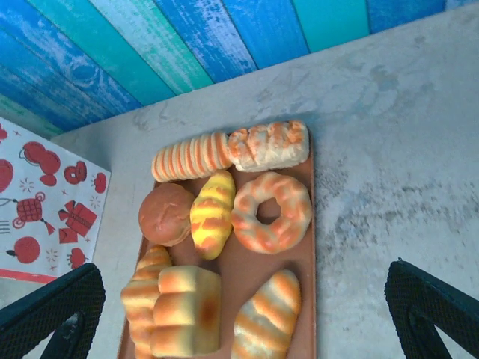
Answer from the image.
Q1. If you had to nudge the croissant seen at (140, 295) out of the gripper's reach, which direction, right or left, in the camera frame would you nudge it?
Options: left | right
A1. left

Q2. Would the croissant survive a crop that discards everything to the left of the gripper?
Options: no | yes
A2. no

